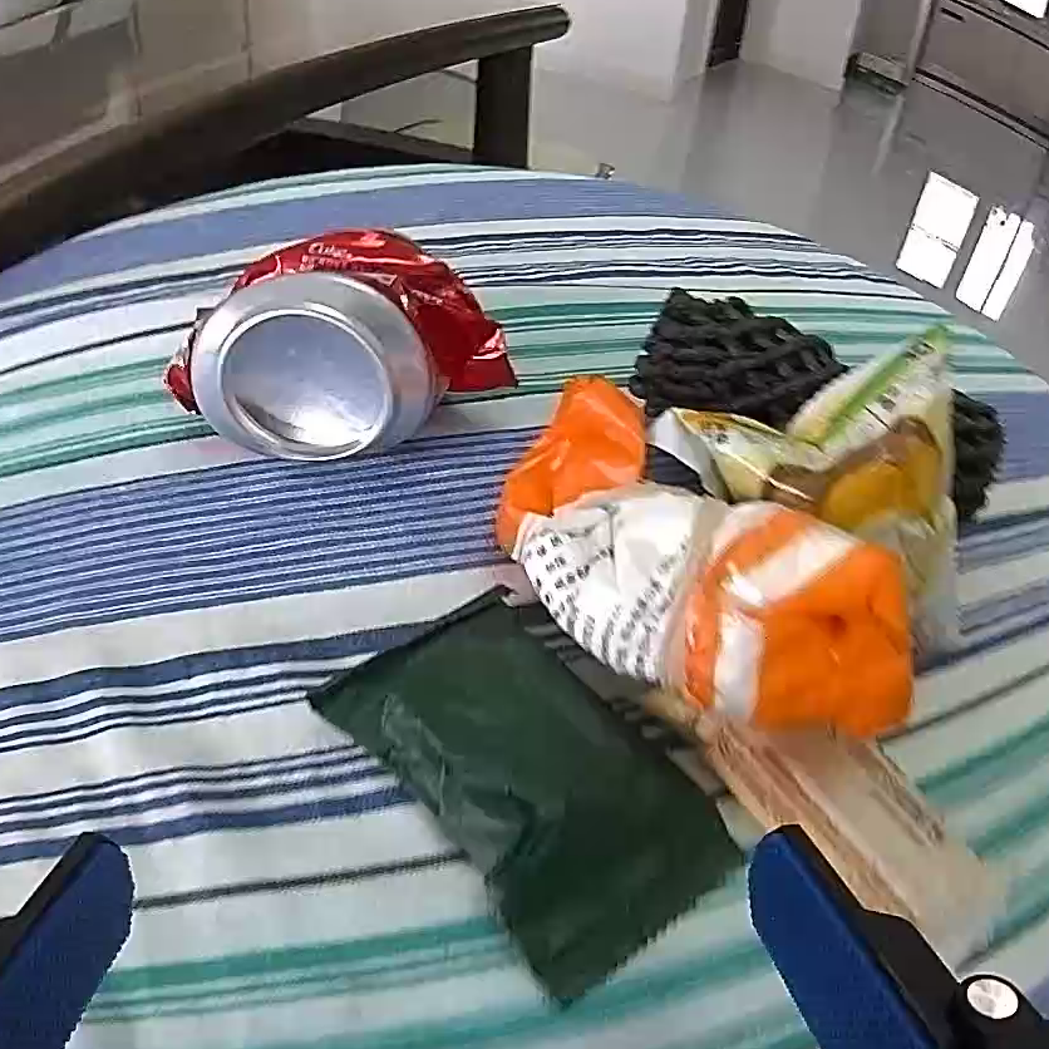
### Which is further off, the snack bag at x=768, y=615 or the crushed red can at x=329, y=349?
The crushed red can.

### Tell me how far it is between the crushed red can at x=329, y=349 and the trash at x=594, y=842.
About 13.1 centimetres.

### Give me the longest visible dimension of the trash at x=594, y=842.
About 8.1 centimetres.

